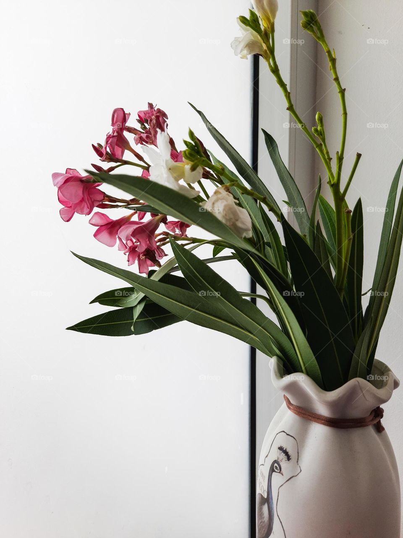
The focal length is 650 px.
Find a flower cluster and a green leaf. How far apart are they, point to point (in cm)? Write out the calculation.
Flower cluster: pixel (153, 170), depth ≈ 42.2 cm
Green leaf: pixel (180, 302), depth ≈ 47.4 cm
Gap across the image ≈ 9.0 cm
Depth gap = 47.4 - 42.2 = 5.2 cm
Straight-line distance = sqrt(gap across the image^2 + depth gap^2) = sqrt(9.0^2 + 5.2^2) = 10.4 cm
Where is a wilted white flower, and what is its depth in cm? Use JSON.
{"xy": [169, 167], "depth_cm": 41.2}
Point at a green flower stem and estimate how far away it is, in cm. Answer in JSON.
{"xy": [289, 100], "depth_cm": 46.0}
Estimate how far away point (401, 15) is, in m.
0.618
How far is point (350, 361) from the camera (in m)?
0.459
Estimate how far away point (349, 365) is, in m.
0.461
